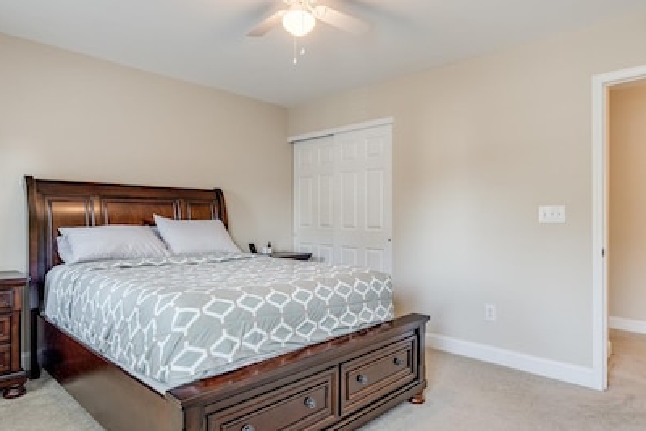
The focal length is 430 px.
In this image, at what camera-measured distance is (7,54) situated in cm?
316

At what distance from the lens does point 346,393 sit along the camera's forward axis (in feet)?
7.47

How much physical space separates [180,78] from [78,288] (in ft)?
7.77

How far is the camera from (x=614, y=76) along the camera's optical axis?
294 centimetres

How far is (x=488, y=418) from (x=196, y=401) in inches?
70.6

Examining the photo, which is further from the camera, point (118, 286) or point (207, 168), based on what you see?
point (207, 168)

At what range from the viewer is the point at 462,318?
3727 millimetres

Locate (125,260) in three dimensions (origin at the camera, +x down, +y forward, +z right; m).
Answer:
(0.32, 3.08, -1.42)

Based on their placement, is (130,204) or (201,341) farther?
(130,204)

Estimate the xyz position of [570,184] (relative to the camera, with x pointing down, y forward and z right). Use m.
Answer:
(-0.22, 3.14, 1.77)

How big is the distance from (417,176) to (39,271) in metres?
3.17

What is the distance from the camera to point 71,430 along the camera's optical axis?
2359 millimetres

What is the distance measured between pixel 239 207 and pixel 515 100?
2867 mm

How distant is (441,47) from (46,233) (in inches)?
132

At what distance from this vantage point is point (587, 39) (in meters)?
3.06

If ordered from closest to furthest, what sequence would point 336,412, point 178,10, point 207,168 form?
point 336,412 < point 178,10 < point 207,168

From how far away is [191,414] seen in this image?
1.59 meters

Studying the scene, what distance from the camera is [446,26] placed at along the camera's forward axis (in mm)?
3033

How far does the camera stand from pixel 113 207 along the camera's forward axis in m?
3.58

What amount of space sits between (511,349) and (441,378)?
68 cm

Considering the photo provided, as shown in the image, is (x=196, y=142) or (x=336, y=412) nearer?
(x=336, y=412)

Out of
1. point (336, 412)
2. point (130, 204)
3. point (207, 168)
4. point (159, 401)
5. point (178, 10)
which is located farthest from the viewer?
point (207, 168)

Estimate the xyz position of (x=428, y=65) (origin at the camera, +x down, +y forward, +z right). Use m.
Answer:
(-1.32, 3.81, 0.92)
